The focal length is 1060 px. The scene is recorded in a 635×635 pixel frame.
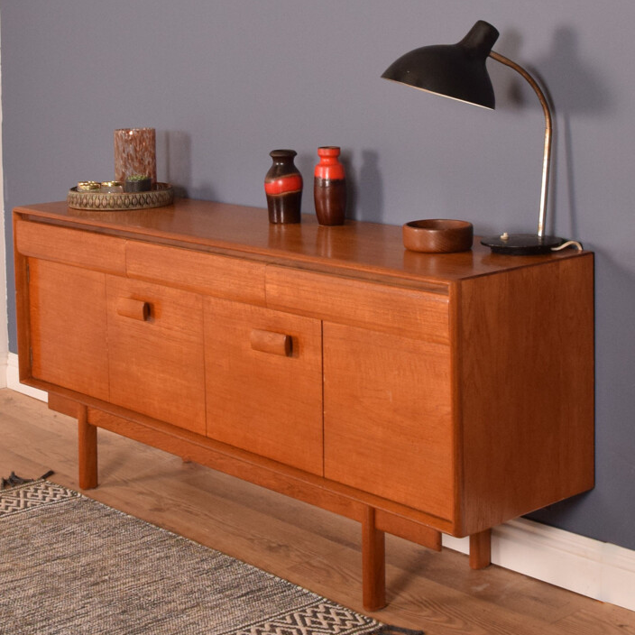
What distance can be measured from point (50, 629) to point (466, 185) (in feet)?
4.57

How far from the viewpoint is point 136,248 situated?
278 cm

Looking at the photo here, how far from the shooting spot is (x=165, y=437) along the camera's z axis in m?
2.84

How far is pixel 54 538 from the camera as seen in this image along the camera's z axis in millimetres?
2793

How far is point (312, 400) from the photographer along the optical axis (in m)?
2.40

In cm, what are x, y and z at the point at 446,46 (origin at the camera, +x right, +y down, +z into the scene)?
(28, -58, 226)

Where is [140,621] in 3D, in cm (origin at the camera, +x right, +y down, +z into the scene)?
(-39, 67, 235)

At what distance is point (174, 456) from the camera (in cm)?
342

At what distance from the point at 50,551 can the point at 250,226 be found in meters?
0.98

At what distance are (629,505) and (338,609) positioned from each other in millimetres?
693

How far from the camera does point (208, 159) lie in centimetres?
325

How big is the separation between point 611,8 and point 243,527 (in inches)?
63.1

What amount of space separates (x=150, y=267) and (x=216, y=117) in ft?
2.18

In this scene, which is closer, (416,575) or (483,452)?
(483,452)

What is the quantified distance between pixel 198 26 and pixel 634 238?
1573 millimetres

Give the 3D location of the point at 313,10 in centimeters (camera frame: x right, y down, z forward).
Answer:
(-1, -83, 284)

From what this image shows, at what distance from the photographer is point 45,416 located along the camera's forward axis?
151 inches

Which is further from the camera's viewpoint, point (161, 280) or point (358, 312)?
point (161, 280)

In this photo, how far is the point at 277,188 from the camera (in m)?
2.74

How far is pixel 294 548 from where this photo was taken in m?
2.73
